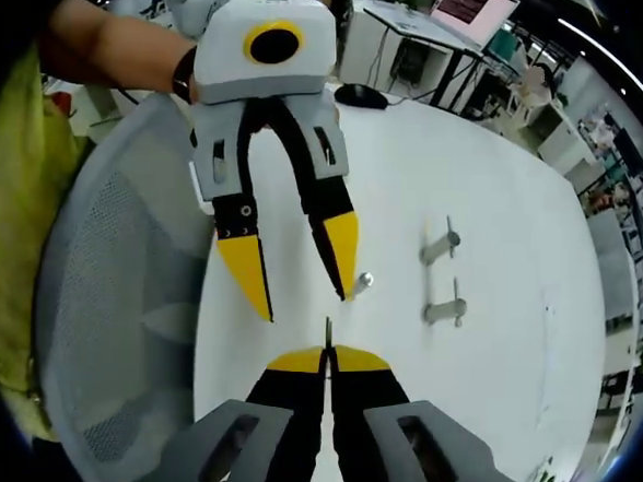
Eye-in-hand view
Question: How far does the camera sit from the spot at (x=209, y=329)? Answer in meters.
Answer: 0.221

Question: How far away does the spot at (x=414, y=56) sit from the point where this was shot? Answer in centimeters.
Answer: 158.7

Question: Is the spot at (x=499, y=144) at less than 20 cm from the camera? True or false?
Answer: false

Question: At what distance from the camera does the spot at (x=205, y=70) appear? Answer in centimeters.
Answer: 8.1

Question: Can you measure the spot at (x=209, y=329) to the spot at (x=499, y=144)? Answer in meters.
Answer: 0.742

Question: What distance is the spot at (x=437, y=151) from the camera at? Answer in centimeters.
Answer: 37.9

